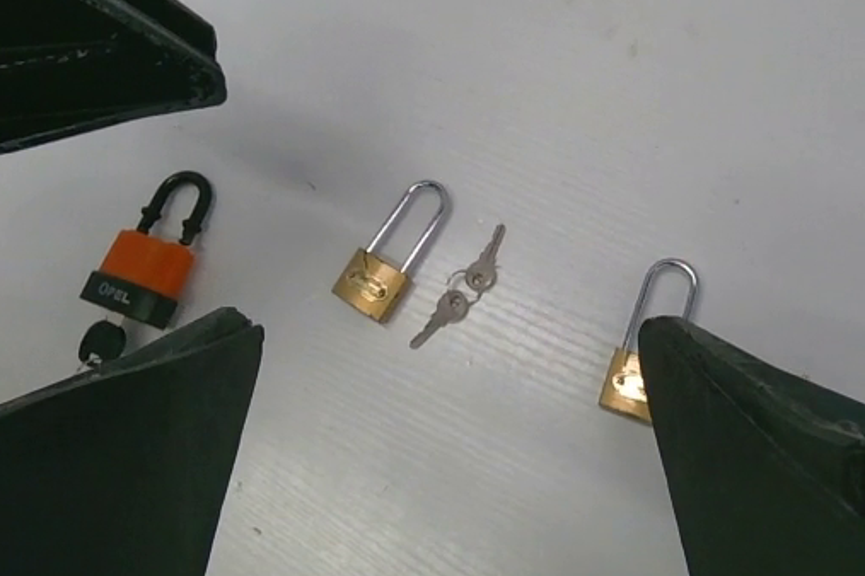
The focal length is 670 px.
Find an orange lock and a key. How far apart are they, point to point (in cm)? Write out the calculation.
Orange lock: at (139, 283), depth: about 33.1 cm
Key: at (452, 305), depth: about 32.1 cm
Gap across the image: about 15.7 cm
Depth gap = 33.1 - 32.1 = 1.0 cm
Total distance = sqrt(gap across the image^2 + depth gap^2) = sqrt(15.7^2 + 1.0^2) = 15.7 cm
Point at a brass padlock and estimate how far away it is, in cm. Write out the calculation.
Pixel: (372, 287)
Edge pixels: (356, 309), (439, 184)
Size in pixels = sqrt((439 - 356)^2 + (309 - 184)^2) = 150 px
Real size: about 7.6 cm
Distance from the camera = focal length * real size / size in pixels = 670 * 7.6 / 150 = 33.9 cm
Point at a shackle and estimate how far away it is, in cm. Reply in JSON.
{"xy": [186, 178], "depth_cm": 36.4}
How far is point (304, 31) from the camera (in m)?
0.383
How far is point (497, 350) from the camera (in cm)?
31.2
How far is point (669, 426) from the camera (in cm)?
12.8
